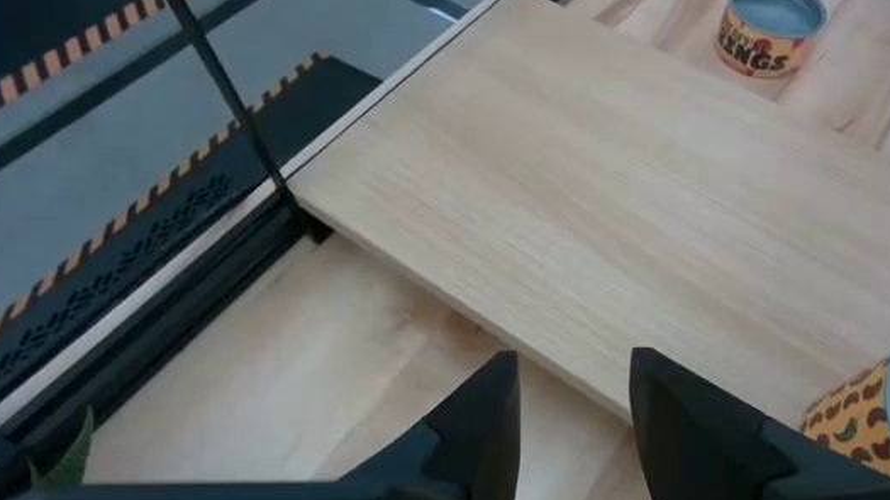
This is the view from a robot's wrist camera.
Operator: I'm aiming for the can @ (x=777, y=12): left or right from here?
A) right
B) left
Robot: A) right
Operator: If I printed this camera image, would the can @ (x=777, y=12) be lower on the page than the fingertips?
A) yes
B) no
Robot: B) no
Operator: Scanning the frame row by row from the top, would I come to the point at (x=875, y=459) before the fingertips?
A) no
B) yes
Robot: A) no
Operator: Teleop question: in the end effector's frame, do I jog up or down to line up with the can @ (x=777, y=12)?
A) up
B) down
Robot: A) up
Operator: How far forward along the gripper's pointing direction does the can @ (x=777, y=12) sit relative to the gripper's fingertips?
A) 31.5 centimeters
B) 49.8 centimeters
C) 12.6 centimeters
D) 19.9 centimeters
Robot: A) 31.5 centimeters
